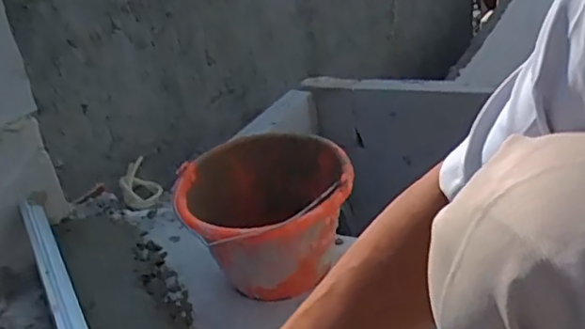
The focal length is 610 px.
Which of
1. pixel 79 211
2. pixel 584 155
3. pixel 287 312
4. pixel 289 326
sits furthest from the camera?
pixel 79 211

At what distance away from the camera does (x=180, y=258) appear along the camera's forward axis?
97.6 cm

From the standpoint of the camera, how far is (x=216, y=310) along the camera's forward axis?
852 mm

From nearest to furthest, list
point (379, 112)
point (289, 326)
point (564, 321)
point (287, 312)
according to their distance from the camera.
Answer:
point (564, 321) → point (289, 326) → point (287, 312) → point (379, 112)

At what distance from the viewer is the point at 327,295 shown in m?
0.462

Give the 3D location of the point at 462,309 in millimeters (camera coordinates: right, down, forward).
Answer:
(74, 64, 265)

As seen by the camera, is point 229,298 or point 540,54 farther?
point 229,298

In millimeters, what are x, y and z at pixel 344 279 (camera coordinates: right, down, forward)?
(39, 87, 457)

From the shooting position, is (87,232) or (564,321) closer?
(564,321)

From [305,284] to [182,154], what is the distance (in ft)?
4.494

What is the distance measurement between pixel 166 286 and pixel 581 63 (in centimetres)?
72.6

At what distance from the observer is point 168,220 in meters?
1.067

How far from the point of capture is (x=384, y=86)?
1714 mm

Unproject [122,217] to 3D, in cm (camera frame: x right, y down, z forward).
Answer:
(-30.9, 9.7, 110.0)

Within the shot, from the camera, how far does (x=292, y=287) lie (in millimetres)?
832

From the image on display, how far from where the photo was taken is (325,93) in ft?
5.760

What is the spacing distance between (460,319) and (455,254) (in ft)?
0.094

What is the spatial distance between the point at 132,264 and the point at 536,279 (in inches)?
31.23

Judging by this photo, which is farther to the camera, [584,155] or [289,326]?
[289,326]

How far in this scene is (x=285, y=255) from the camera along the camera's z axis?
78.2 centimetres

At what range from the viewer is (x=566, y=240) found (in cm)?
23.4

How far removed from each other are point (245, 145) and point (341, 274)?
0.461m

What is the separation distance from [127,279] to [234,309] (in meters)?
0.169
